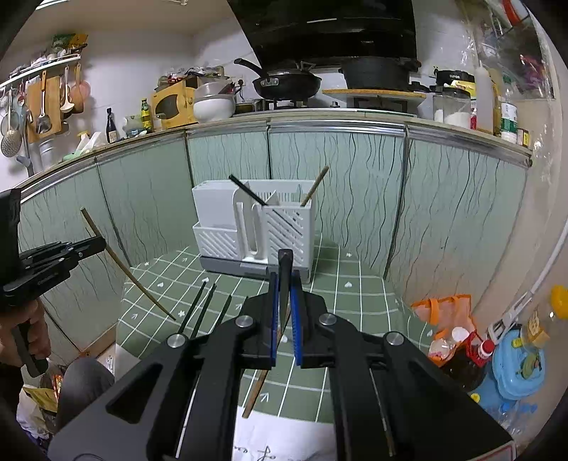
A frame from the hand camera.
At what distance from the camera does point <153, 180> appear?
Around 79.9 cm.

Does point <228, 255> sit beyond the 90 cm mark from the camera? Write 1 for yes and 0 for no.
0

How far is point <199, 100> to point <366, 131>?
My estimate is 67.8 cm.

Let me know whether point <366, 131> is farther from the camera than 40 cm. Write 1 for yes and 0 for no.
1

